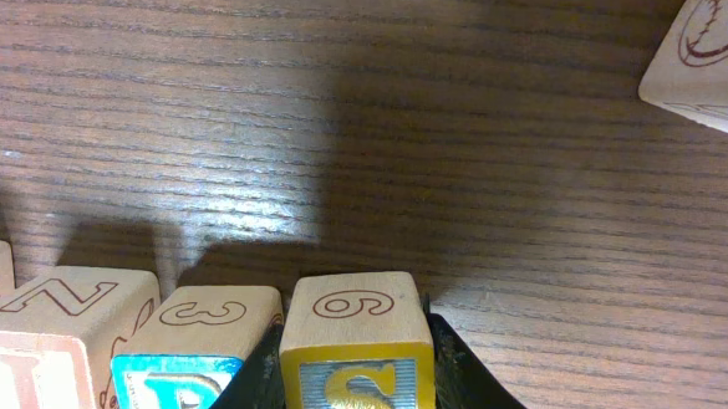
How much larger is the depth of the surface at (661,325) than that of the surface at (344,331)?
Along the optical axis, the surface at (661,325) is offset behind the surface at (344,331) by 27 millimetres.
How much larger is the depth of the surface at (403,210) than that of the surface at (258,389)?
Along the optical axis, the surface at (403,210) is offset behind the surface at (258,389) by 34 millimetres.
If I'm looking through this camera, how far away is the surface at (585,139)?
In this image, the depth of the surface at (585,139) is roughly 94 millimetres.
